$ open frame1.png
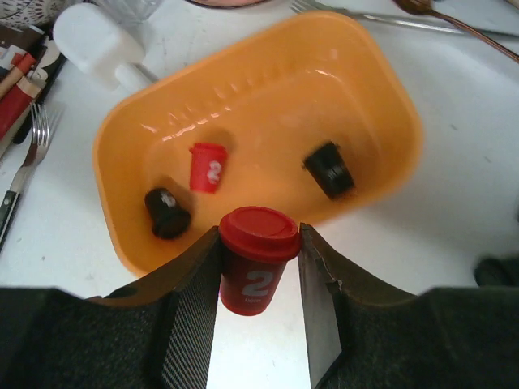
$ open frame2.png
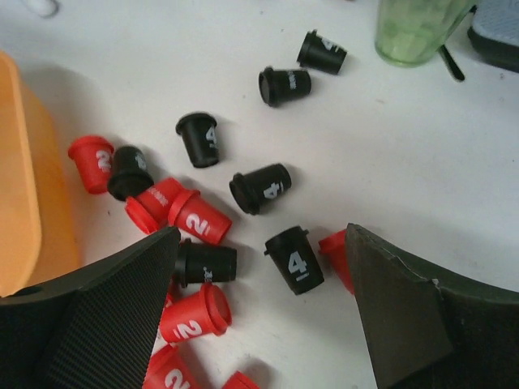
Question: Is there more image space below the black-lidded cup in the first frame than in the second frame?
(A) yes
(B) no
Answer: A

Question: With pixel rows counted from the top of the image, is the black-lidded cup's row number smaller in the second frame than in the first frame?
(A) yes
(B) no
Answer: B

